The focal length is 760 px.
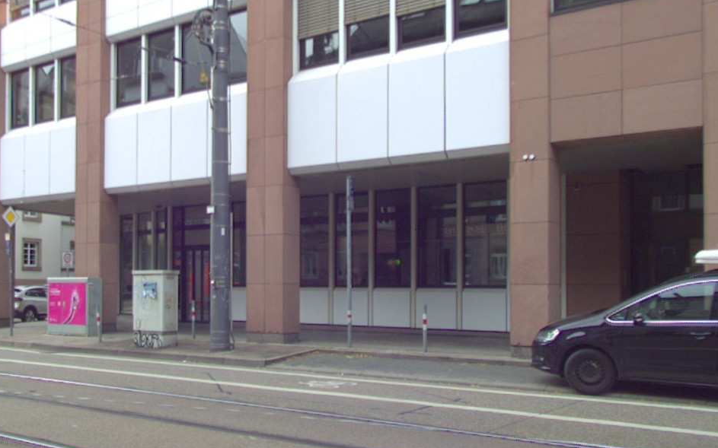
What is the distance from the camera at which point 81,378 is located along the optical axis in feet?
37.0

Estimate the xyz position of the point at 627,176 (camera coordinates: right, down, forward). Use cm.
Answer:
(574, -98, 1805)

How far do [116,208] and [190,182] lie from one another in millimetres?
3163

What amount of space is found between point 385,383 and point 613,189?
801cm

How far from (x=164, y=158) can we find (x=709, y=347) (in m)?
12.8

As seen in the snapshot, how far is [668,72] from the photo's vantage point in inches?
530

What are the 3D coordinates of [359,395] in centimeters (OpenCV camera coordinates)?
(-2, 224, 1024)

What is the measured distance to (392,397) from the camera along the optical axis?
33.6ft

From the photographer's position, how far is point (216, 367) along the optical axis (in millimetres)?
14291

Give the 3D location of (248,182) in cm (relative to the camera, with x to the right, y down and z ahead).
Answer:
(-254, -92, 1729)

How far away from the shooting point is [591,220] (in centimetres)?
1779

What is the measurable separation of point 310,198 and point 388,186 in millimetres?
2730

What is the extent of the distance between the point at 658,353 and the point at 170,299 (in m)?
9.60

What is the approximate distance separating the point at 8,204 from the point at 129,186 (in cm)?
529

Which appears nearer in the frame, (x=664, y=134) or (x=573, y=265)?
(x=664, y=134)

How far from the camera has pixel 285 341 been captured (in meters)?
16.7

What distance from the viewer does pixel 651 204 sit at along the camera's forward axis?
69.5ft

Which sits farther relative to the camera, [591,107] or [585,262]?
[585,262]

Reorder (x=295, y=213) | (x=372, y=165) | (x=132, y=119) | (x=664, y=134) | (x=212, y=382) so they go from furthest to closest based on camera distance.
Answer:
(x=132, y=119), (x=295, y=213), (x=372, y=165), (x=664, y=134), (x=212, y=382)

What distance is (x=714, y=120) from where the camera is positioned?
13.0 m

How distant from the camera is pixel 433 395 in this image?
35.0 ft

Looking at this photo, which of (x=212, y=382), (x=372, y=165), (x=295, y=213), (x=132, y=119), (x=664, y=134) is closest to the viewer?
(x=212, y=382)
